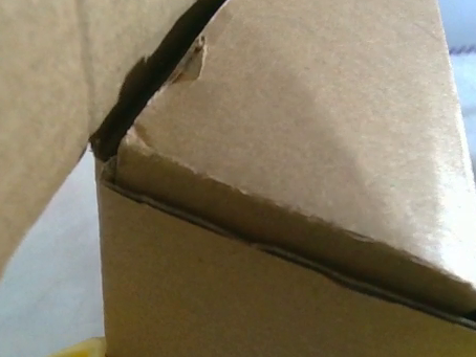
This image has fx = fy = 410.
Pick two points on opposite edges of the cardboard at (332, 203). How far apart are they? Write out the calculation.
Real size ≈ 5.0 cm
Edge pixels: (101, 229), (474, 188)
Apparent size = √((474 - 101)² + (229 - 188)²) = 375 px
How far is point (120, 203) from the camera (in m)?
0.049
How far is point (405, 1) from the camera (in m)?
0.095
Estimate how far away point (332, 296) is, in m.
0.049
